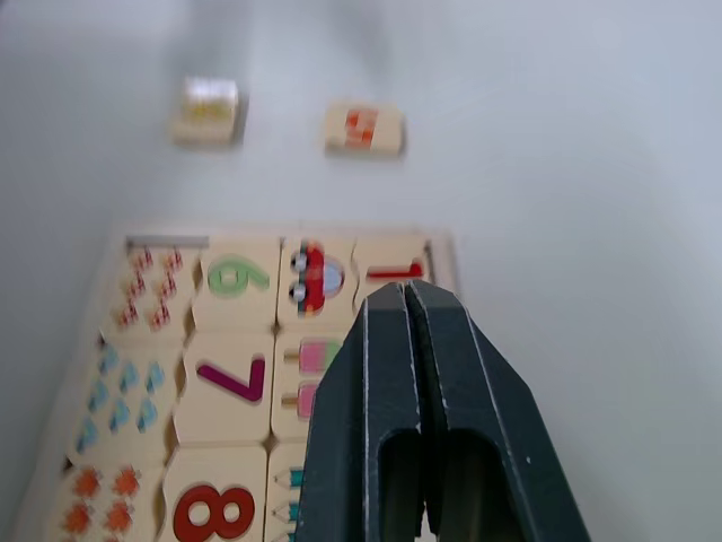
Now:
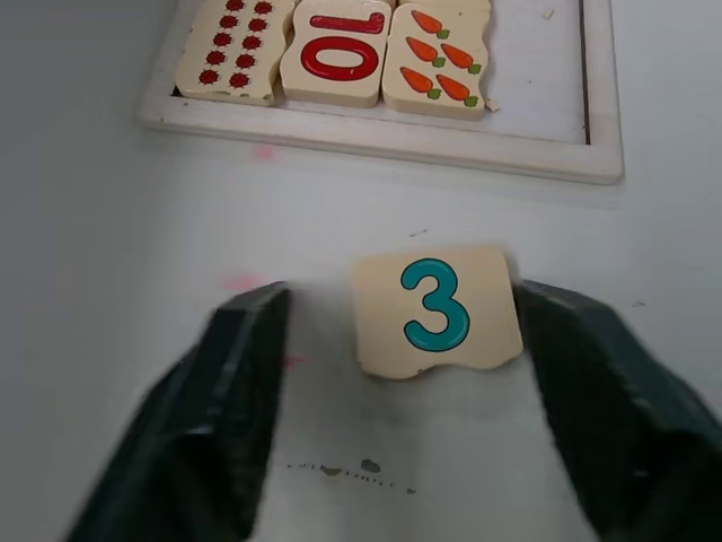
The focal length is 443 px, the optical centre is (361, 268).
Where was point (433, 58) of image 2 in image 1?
out of view
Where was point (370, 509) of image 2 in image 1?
out of view
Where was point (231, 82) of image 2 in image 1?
out of view
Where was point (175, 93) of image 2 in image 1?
out of view
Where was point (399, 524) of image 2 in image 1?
out of view
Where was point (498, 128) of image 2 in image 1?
out of view
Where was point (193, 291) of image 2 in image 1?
out of view
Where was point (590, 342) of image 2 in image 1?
on the gripper
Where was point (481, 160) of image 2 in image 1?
out of view
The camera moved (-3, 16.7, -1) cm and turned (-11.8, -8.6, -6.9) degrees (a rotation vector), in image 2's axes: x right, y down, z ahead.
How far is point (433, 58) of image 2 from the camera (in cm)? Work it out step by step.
In image 1: out of view, so can't triangulate
Depth ≈ 12.0 cm
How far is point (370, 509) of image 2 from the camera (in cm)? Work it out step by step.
In image 1: out of view, so can't triangulate
Depth ≈ 8.8 cm
